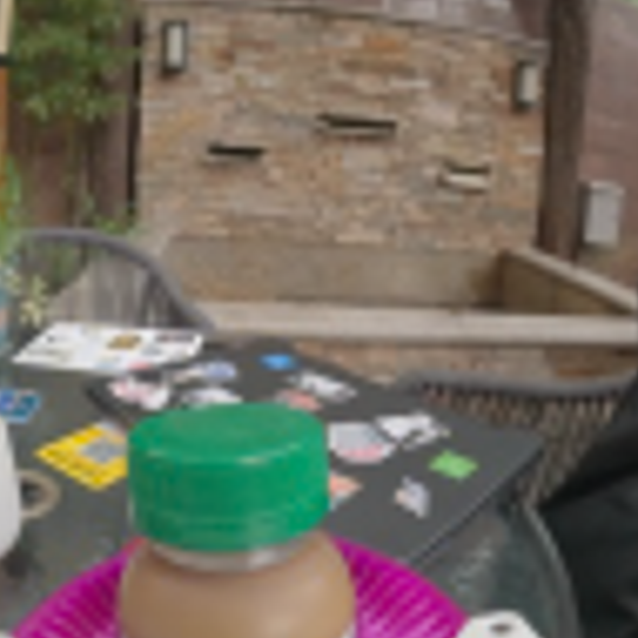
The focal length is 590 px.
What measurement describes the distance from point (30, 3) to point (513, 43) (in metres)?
2.892

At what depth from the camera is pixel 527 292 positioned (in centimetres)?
340.3

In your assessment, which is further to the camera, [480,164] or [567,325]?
[480,164]

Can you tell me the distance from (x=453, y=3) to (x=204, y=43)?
1.667 metres

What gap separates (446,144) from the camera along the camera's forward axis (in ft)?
11.447

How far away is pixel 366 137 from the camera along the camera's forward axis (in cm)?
338.9

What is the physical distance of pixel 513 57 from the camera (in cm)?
340.5

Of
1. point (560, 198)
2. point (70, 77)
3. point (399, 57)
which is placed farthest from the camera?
point (560, 198)

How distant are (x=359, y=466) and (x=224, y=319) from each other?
141.3 centimetres

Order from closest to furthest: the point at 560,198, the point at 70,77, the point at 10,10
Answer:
1. the point at 10,10
2. the point at 70,77
3. the point at 560,198

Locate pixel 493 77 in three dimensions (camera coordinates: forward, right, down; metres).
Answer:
(3.416, 1.156, -1.517)

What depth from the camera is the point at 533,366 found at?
6.607ft

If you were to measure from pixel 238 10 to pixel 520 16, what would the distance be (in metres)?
1.945

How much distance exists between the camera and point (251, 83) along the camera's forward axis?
317.9 centimetres

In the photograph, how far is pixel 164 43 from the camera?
3.009 meters

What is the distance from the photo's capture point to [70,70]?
2.493 meters

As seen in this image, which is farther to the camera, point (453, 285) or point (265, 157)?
point (453, 285)

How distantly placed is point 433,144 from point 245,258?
1.355m

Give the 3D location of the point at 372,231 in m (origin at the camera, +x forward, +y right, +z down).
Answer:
(3.564, 0.337, -0.530)

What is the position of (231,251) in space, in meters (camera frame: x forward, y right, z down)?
(3.428, -0.508, -0.398)

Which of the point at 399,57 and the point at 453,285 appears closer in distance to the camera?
the point at 399,57

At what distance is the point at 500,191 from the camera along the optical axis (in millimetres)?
3650

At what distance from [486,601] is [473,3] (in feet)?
12.981
